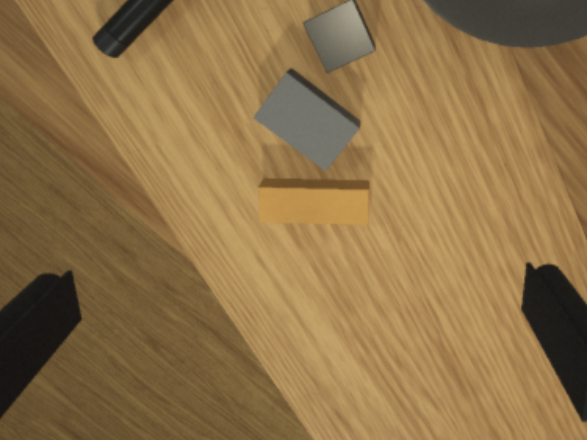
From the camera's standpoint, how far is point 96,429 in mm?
1510

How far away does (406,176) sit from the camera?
34.1cm

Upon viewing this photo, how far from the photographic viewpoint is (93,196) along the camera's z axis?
4.035 ft

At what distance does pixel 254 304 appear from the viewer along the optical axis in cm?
39.9

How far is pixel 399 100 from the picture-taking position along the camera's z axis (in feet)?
1.055

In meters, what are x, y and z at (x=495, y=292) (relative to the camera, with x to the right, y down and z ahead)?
(0.147, 0.053, 0.367)

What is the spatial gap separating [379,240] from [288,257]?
66 millimetres

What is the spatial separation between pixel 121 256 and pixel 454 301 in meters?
1.038

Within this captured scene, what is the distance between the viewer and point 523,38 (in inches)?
11.06

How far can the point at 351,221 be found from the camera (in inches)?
13.41

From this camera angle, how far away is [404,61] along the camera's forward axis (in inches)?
12.25

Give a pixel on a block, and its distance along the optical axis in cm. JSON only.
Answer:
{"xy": [340, 35], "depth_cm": 28.2}

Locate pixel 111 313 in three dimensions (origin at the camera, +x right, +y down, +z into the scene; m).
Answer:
(-0.422, 0.218, 1.353)
